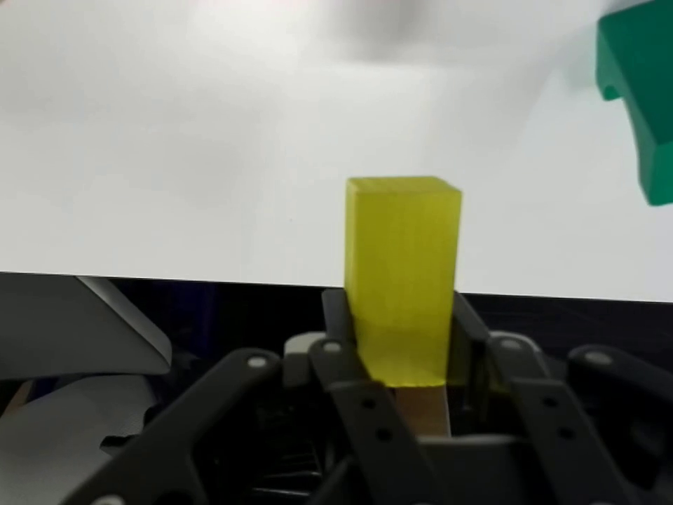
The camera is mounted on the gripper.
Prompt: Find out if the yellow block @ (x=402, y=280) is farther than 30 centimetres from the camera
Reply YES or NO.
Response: NO

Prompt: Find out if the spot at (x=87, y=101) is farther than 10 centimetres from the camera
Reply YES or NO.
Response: YES

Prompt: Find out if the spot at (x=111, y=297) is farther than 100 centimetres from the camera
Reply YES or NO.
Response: NO

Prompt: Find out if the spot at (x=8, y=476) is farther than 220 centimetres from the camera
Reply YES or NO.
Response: NO

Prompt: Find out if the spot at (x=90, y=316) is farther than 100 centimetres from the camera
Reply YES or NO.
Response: NO

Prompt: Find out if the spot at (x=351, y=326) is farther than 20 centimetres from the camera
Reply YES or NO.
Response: NO

